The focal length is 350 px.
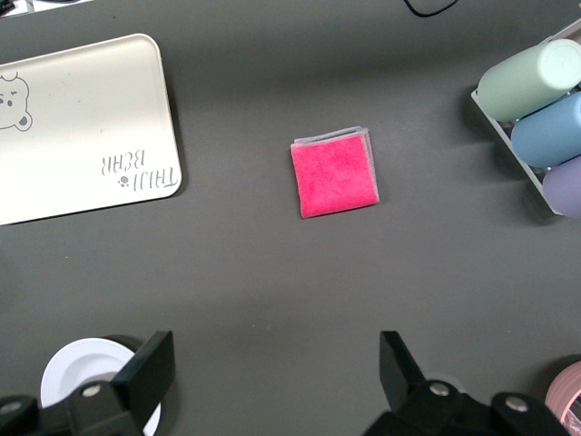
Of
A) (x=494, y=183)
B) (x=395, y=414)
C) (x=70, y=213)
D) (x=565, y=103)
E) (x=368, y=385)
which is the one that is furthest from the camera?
(x=70, y=213)

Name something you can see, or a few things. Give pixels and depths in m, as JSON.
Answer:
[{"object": "pink bowl", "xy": [564, 389], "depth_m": 0.485}]

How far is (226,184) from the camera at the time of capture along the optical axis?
1.880 ft

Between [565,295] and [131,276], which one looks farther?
[131,276]

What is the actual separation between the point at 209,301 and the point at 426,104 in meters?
0.467

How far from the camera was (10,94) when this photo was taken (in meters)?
0.602

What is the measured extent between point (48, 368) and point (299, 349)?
17.35 inches

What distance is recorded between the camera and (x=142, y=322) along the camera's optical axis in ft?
2.012

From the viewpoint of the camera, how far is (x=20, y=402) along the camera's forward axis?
9.8cm

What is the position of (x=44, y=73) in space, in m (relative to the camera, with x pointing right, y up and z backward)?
(-0.422, 0.248, -0.591)

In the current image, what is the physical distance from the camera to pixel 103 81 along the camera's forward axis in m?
0.580

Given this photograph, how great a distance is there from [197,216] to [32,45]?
40.9 centimetres

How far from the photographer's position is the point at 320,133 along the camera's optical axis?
0.548 metres

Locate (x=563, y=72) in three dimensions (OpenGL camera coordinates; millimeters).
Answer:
(280, 153, -361)

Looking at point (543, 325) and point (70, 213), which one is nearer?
point (543, 325)

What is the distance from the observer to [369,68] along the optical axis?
53.1 cm

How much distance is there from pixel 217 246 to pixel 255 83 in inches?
10.64

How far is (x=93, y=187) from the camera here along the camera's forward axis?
1.966 feet
